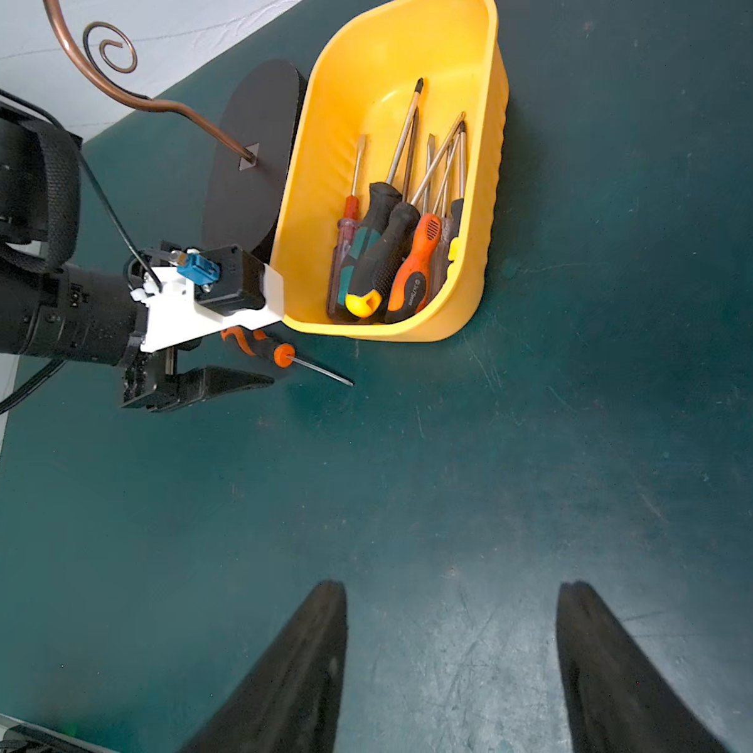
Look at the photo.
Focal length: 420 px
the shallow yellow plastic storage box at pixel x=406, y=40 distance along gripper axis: 37.2 centimeters
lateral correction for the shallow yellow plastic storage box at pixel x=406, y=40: left
